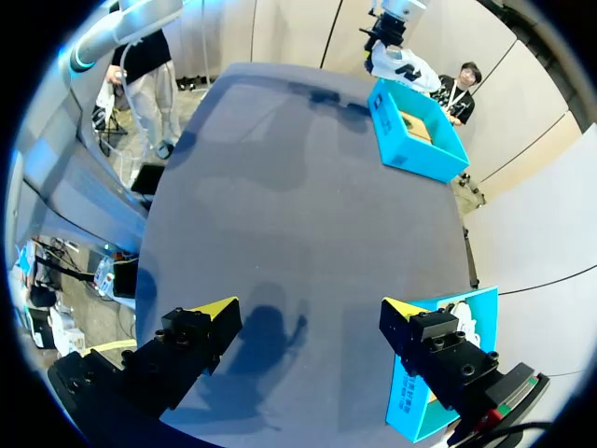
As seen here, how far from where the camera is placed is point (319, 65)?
49.63 inches

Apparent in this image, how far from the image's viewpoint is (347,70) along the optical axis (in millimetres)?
1330

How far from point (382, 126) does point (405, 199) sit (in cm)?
25.5

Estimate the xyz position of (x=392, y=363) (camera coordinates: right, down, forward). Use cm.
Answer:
(20.4, 33.6, 37.8)

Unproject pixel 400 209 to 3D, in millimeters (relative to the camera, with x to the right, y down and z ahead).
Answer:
(256, -57, 519)

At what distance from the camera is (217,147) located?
47.5 centimetres

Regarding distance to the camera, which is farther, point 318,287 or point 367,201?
point 367,201

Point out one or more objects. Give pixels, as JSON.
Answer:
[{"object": "shoebox", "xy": [420, 393]}]

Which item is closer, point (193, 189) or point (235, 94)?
point (193, 189)

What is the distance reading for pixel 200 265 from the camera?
37.4 centimetres

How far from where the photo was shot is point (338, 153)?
539 millimetres

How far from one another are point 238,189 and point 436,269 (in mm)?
584

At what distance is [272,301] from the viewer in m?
0.384

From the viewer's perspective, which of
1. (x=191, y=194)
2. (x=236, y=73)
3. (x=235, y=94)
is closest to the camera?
(x=191, y=194)

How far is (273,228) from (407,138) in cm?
41.7

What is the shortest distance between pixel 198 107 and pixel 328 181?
1.782 ft

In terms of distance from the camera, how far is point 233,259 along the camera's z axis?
0.395 meters

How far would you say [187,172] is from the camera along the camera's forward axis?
43.5 centimetres
